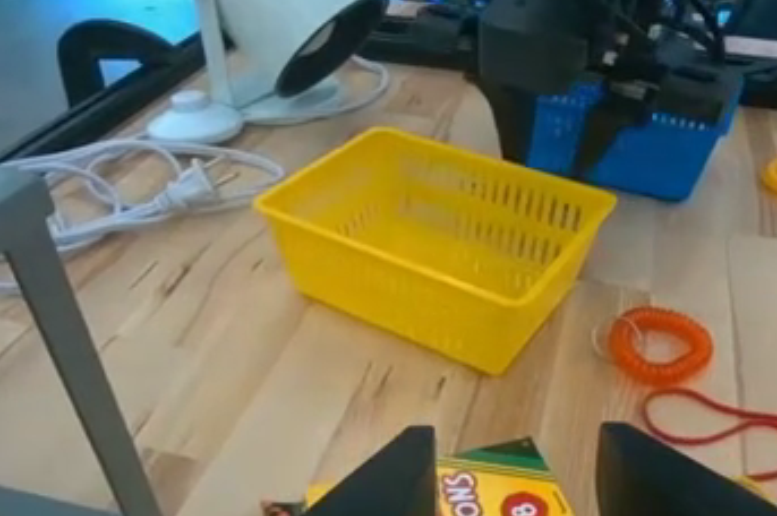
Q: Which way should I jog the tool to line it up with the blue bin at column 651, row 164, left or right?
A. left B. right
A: B
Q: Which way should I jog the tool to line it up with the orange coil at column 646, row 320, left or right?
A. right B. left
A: A
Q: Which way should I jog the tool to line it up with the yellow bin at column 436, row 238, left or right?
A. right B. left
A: B
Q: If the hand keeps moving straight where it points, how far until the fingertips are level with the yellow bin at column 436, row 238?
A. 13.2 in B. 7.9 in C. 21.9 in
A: A
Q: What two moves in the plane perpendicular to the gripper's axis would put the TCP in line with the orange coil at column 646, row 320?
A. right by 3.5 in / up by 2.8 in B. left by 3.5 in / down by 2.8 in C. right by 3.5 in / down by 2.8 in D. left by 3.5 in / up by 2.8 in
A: C
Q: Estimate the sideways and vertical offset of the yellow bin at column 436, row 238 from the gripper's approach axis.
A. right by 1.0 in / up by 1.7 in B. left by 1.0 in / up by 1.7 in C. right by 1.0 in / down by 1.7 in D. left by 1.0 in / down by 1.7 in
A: D
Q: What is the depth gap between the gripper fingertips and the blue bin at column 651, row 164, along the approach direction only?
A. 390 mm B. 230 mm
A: A
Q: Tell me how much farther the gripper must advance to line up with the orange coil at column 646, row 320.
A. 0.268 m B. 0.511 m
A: A
